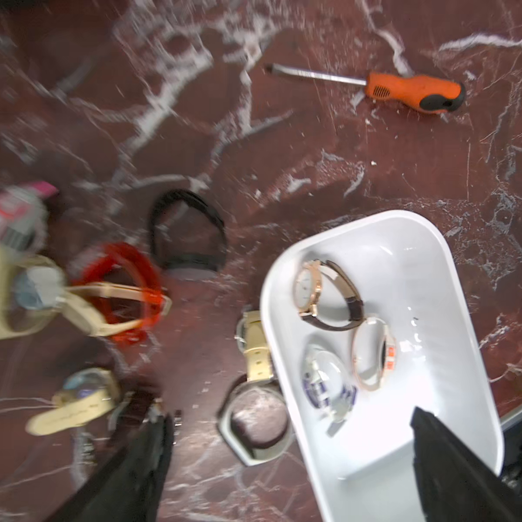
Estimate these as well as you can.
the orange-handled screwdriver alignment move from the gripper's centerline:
13.6 cm right, then 9.4 cm up.
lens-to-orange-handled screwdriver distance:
28.6 cm.
